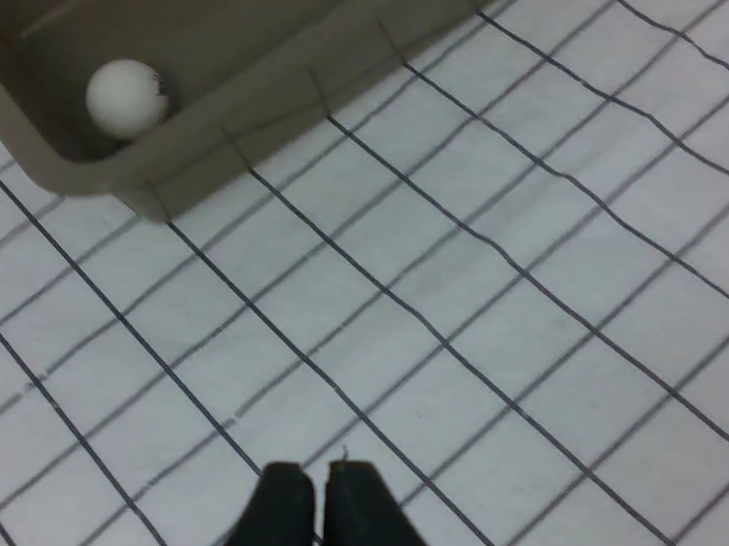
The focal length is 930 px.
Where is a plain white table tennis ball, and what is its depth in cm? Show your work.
Pixel: (124, 92)
Edge pixels: (93, 120), (158, 76)
Span in the image = √((158 − 93)² + (120 − 76)²) = 78 px
Actual span ≈ 3.9 cm
Distance = focal length × actual span / span in the image = 930 × 3.9 / 78 = 46.5 cm
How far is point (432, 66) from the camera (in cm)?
46.8
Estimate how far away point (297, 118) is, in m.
0.441
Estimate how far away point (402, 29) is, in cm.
43.8
